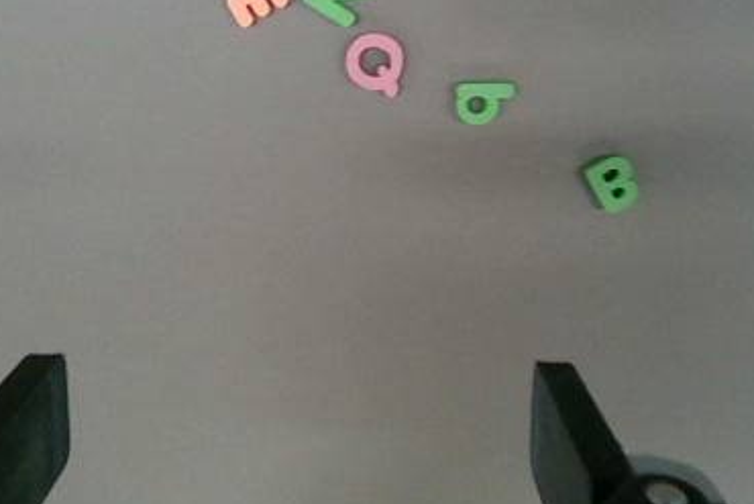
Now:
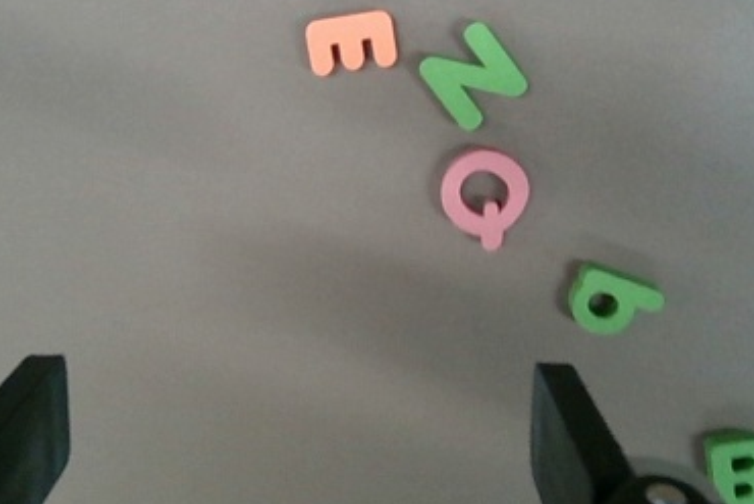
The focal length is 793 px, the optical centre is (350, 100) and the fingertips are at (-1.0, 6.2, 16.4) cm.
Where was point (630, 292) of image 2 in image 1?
[493, 90]
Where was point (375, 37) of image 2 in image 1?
out of view
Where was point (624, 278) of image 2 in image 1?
[487, 83]
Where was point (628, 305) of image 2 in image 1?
[493, 98]
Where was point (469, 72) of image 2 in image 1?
out of view
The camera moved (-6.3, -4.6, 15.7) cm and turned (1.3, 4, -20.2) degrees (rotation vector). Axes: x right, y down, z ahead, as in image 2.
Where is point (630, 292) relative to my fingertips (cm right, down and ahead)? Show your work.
Match in image 1: (493, 90)
Lens distortion: small
Without the rotation = (493, 90) rotated by (-1.3, -4, 20.2) degrees = (429, 148)
Parallax in x = 429 - 630 = -201 px
Pixels from centre = 429 - 350 = 79 px
Depth = (focal length * move right - pixels from centre * move ahead) / parallax = (793 * (-6.3) - 79 * 15.7) / (-201) = (-4995.9 - 1240.3) / (-201) = -6236.2 / (-201) = 31.0 cm
Right of the camera = (x - centre x) * depth / focal length = (630 - 350) * 31.0 / 793 = 10.9 cm
Down from the camera = (y - centre y) * depth / focal length = (292 - 100) * 31.0 / 793 = 7.5 cm
Offset = (right, down, depth) - fingertips = (10.9, 7.5, 31.0) - (-1.0, 6.2, 16.4) = (11.9, 1.3, 14.6) cm
Between the fingers? no
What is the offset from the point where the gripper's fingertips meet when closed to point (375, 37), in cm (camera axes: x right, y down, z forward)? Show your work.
Match in image 1: out of view, so can't triangulate
Depth ≈ 28.8 cm
Right of the camera = (x - centre x) * depth / focal length = (375 - 350) * 28.8 / 793 = 0.9 cm
Down from the camera = (y - centre y) * depth / focal length = (37 - 100) * 28.8 / 793 = -2.3 cm
Offset = (right, down, depth) - fingertips = (0.9, -2.3, 28.8) - (-1.0, 6.2, 16.4) = (1.9, -8.5, 12.4) cm
Between the fingers? no
